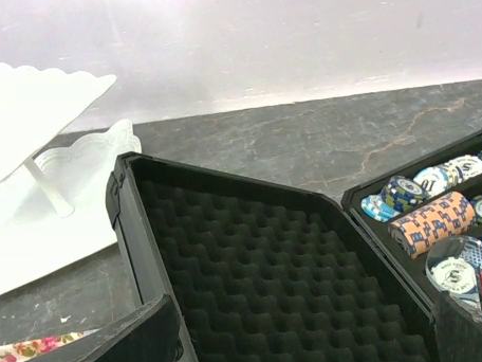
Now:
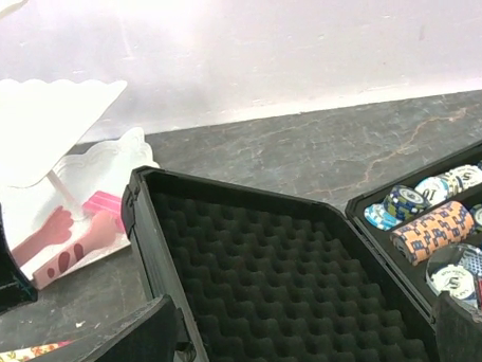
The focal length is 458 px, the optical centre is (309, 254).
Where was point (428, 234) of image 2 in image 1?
[428, 225]
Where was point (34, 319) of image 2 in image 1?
[17, 314]
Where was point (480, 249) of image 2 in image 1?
[481, 241]
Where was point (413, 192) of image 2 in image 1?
[412, 182]
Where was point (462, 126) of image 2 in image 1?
[461, 116]
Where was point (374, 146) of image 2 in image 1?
[371, 137]
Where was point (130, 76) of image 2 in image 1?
[119, 63]
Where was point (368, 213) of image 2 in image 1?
[365, 204]
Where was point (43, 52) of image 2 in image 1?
[28, 37]
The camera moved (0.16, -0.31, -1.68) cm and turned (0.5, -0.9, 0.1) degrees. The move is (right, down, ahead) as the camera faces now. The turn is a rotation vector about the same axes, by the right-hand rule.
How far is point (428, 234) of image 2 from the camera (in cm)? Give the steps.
Match in image 1: (428, 225)
Lens distortion: small
Corrected for the turn = (428, 225) rotated by (-0.5, 0.9, -0.1) degrees = (436, 229)
Disparity in x = 436 − 428 = 8 px, too small to triangulate
Depth by eye ≈ 40.8 cm
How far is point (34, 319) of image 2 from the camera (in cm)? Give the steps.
Match in image 1: (17, 314)
Lens distortion: small
Corrected for the turn = (17, 314) rotated by (-0.5, 0.9, -0.1) degrees = (27, 318)
Disparity in x = 27 − 34 = -7 px, too small to triangulate
Depth by eye ≈ 51.3 cm
